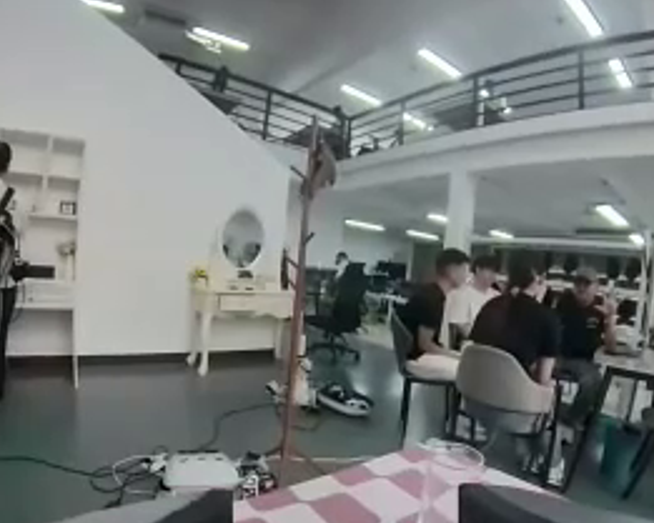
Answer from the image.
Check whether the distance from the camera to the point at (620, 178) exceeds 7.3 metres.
no

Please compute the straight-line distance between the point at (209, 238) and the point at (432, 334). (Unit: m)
2.4 metres

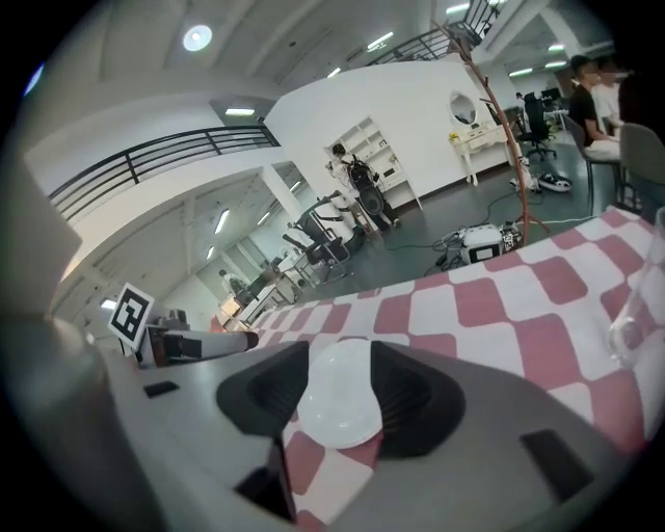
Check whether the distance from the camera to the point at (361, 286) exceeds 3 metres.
no

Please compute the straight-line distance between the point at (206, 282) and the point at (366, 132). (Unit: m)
6.6 metres

